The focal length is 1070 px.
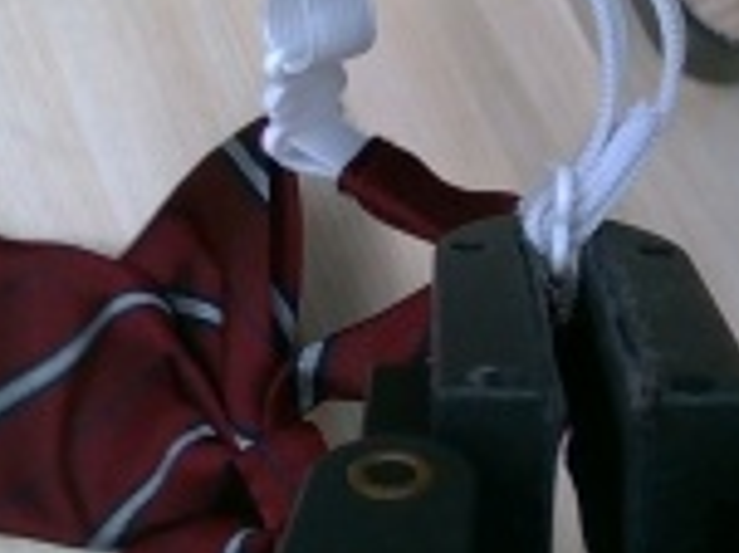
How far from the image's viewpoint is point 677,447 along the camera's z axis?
73 mm

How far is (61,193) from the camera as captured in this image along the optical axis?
24.0cm

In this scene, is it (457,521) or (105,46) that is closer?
(457,521)

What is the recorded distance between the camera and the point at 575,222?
4.22 inches

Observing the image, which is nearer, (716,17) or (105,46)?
(716,17)

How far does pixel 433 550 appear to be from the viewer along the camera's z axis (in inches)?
2.51

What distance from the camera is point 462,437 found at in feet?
0.249

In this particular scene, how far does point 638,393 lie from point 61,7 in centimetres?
20.3

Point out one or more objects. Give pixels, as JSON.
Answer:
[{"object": "striped red bow tie", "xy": [119, 393]}]

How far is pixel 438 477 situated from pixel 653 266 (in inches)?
1.30

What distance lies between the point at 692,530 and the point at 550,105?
167 millimetres

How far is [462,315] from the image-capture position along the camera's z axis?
8.7cm

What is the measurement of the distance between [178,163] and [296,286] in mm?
40

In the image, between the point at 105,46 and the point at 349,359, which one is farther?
the point at 105,46

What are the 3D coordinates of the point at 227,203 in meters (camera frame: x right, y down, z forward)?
(-0.029, -0.016, 0.225)

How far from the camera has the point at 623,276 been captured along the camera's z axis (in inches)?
3.57

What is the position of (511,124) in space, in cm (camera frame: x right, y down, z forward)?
(3.2, -3.4, 23.2)

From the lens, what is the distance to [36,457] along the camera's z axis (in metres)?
0.226
